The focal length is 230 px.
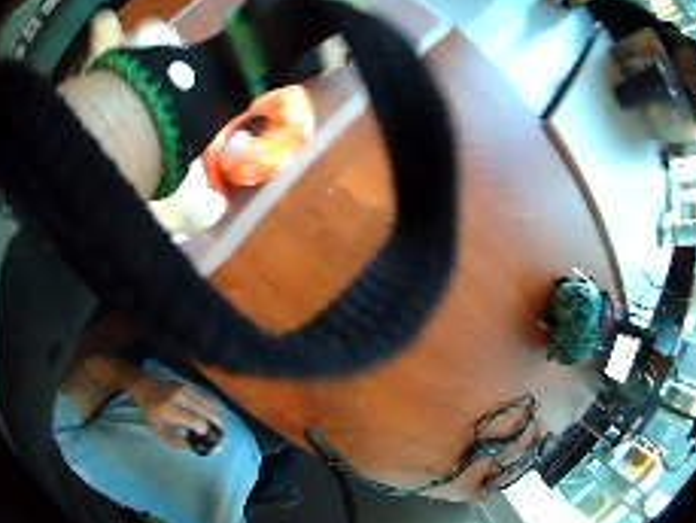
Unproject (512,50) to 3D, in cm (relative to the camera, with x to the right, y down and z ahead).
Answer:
(29.3, -36.3, 23.1)

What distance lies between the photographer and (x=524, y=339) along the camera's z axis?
29.3cm

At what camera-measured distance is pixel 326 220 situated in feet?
0.87

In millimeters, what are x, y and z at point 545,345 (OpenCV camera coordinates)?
(325, 155, 296)

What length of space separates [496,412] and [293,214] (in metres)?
0.45

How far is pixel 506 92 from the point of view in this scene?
245mm

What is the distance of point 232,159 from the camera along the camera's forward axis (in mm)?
202

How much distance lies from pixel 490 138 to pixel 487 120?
29mm

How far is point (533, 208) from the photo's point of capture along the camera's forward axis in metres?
0.27

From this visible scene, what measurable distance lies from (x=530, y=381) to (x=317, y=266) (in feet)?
1.34

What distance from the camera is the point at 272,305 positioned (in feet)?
0.90

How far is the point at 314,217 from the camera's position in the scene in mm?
263

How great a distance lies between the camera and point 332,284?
0.27m

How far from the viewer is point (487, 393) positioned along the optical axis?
302mm

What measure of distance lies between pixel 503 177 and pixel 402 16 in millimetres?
291

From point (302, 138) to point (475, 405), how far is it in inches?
17.43

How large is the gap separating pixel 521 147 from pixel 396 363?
0.36m

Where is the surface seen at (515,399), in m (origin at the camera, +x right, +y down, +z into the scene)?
(0.281, 0.254, 0.308)
